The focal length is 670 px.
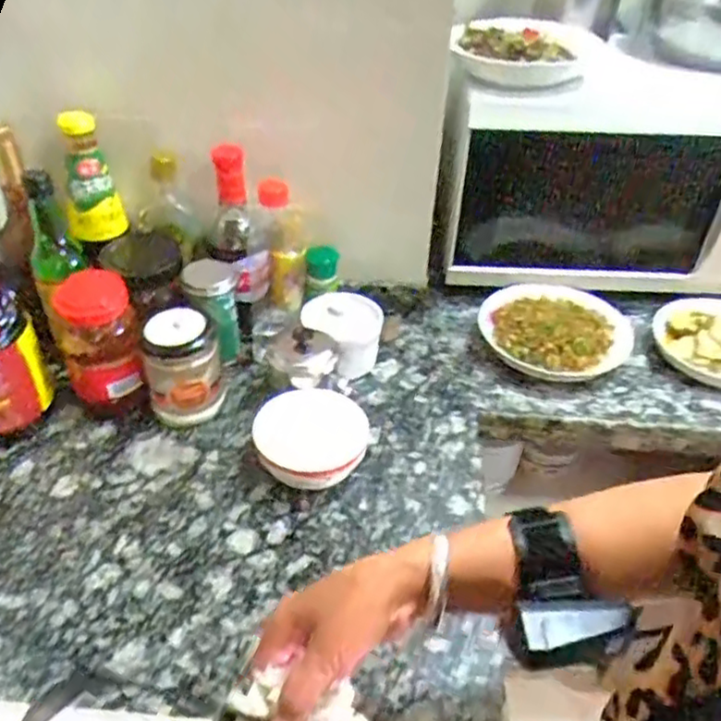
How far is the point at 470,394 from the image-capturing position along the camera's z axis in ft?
2.755

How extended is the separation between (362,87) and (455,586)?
2.297 ft

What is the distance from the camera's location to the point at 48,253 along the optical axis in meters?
0.758

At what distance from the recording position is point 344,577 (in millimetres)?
404

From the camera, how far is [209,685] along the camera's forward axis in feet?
1.743

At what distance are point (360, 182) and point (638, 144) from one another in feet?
1.349

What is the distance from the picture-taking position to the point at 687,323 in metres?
0.926

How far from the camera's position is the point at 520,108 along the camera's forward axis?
0.882 meters

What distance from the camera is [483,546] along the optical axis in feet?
1.368

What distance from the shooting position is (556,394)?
84.2 centimetres

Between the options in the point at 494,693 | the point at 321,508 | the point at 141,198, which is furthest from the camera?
the point at 141,198

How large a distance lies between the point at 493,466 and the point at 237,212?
2.051 feet

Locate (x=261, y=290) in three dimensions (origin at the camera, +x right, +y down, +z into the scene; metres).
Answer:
(-0.125, -0.088, 0.848)

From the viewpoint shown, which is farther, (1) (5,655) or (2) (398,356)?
(2) (398,356)

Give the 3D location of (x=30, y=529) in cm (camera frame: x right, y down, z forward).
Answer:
(-32.3, 16.5, 64.3)

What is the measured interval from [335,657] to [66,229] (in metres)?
0.610

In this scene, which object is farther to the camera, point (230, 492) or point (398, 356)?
point (398, 356)

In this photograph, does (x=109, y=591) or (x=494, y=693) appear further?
(x=109, y=591)

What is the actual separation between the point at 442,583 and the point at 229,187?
55.6 centimetres

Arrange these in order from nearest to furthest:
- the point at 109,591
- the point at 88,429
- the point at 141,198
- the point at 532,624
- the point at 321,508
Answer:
the point at 532,624
the point at 109,591
the point at 321,508
the point at 88,429
the point at 141,198

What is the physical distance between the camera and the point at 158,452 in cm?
73.1

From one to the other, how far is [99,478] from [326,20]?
24.45 inches

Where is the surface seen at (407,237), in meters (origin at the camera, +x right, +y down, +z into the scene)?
(0.075, -0.199, 1.097)
